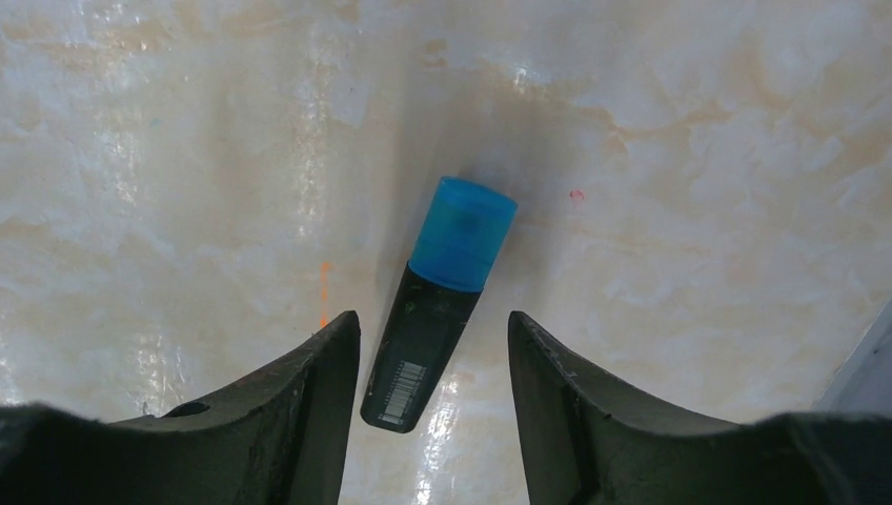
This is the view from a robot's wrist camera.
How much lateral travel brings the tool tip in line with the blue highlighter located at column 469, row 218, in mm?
right 11 millimeters
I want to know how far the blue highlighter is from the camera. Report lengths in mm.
143 millimeters
